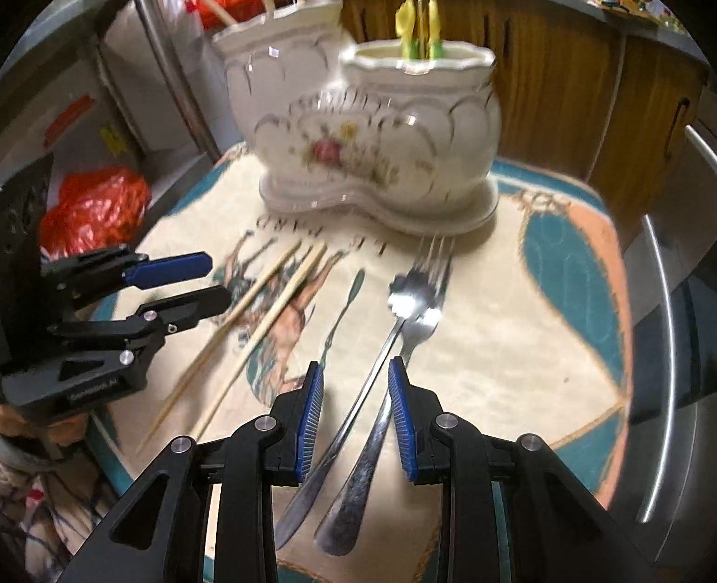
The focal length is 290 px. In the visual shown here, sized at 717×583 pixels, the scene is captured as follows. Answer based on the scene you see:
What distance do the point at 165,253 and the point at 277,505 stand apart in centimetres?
22.9

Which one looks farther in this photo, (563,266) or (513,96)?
(513,96)

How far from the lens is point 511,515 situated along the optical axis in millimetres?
51

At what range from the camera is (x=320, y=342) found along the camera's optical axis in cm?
15.8

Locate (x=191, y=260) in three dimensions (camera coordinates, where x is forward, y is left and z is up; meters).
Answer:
(0.153, 0.102, 0.020)

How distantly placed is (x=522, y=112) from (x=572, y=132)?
0.620 feet

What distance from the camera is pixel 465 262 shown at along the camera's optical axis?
0.174 meters

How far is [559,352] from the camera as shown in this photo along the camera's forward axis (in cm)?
13.1

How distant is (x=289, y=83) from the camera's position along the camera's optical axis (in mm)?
120

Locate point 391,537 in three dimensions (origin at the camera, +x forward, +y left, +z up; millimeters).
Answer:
(96, -16, -115)

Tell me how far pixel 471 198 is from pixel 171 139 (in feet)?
2.853

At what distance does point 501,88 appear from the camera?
0.668 m

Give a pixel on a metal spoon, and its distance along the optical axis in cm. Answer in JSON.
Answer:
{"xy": [357, 409], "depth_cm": 13.5}

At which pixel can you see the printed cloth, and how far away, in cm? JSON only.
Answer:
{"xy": [495, 344], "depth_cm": 14.2}

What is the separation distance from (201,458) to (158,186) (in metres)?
0.546

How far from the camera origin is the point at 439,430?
74 mm

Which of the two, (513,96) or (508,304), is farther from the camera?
(513,96)

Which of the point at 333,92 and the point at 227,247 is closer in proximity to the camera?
the point at 333,92

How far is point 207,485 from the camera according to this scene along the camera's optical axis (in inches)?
2.36

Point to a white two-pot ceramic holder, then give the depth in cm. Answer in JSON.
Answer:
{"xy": [366, 131], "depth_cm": 12.9}
